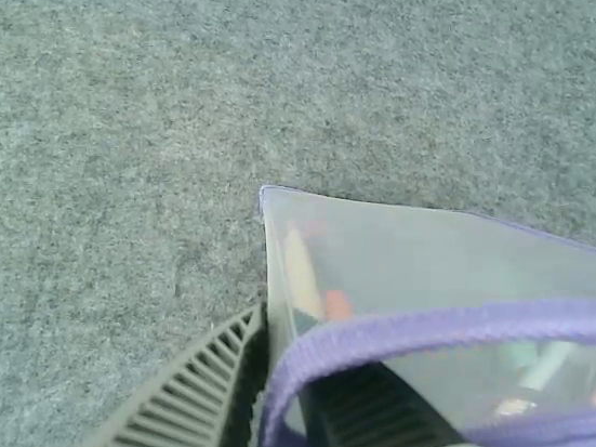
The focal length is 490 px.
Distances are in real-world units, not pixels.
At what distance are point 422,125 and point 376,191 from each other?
0.206 feet

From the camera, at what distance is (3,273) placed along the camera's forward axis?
0.253 meters

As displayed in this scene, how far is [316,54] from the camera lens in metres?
0.338

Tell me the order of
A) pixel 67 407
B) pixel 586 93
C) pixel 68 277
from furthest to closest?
pixel 586 93 > pixel 68 277 > pixel 67 407

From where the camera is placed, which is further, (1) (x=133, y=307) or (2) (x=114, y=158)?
(2) (x=114, y=158)

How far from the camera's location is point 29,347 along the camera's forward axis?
0.244m

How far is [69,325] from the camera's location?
250 millimetres

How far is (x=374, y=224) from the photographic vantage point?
284 millimetres

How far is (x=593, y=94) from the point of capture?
0.375 m

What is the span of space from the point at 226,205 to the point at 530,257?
18.5cm

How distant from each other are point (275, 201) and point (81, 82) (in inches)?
5.34

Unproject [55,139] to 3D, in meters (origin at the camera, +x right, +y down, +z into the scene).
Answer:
(-0.138, -0.048, 0.283)

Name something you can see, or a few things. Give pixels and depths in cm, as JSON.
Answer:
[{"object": "pouch", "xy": [450, 260], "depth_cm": 28.0}]

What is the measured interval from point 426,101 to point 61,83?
0.770 feet

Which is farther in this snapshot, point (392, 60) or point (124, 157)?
point (392, 60)

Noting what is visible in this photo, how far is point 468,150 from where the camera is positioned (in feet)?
1.100

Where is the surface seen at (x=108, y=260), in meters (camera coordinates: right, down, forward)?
(-0.102, 0.020, 0.265)

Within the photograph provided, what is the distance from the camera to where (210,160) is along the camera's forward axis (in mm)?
296
